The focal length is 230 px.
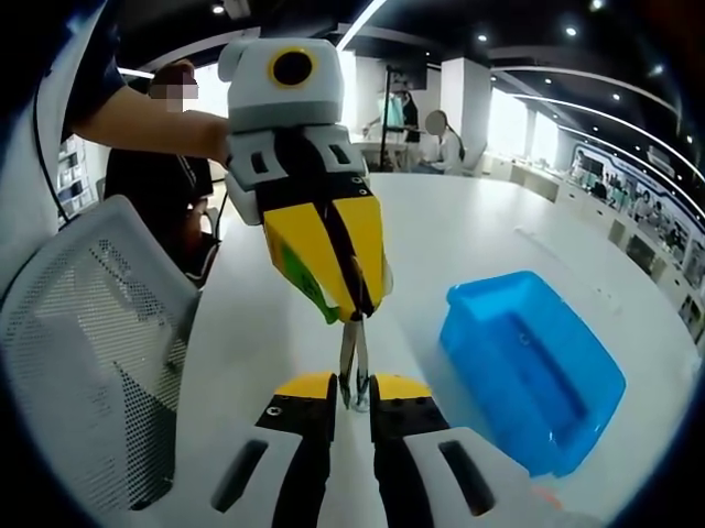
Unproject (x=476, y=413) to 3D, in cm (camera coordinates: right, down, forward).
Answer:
(9.0, 10.7, 13.1)

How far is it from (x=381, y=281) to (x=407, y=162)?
245.3cm

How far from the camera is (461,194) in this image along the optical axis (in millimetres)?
595

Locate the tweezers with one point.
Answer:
(350, 352)

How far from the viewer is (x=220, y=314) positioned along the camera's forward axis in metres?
0.208

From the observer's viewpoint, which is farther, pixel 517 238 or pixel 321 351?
pixel 517 238

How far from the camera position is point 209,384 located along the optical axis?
0.144 meters

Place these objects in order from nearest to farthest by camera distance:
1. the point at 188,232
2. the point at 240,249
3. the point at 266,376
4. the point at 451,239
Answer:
the point at 266,376 < the point at 240,249 < the point at 451,239 < the point at 188,232

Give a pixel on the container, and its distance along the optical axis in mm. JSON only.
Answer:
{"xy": [468, 342], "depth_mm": 150}

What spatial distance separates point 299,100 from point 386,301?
0.194m

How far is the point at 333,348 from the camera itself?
0.608 ft

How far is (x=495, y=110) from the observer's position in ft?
9.684

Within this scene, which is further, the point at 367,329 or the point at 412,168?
the point at 412,168

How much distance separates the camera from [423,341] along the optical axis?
191mm

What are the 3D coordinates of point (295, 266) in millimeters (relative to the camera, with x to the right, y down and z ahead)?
(-22, -1, 85)

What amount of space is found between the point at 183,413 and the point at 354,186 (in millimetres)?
200

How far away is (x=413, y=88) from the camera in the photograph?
4.509 feet

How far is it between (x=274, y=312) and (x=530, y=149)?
5.573 metres

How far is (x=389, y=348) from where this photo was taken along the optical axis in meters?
0.187
